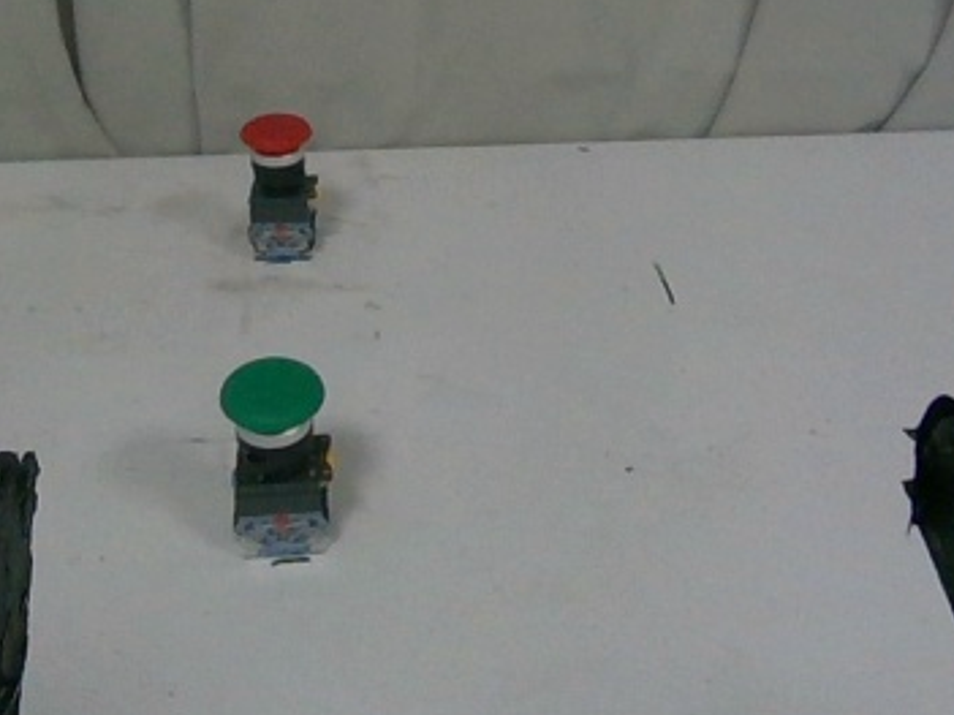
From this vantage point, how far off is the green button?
Around 392 millimetres.
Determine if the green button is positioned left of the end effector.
yep
